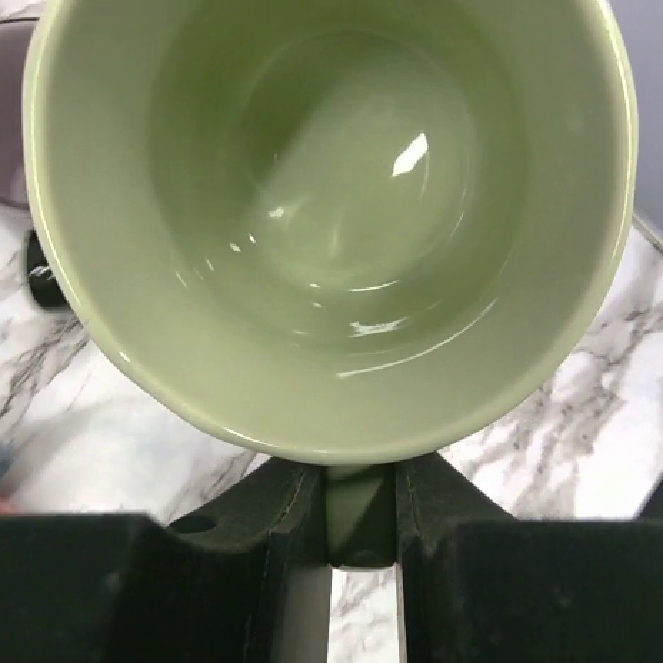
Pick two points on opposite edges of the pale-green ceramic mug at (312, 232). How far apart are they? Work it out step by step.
Actual size ~ 9.9 cm
Edges: (39, 232), (626, 232)
Size in the image = 626 - 39 = 587 px
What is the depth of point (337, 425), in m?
0.104
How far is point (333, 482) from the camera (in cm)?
10.9
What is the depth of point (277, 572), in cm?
6.3
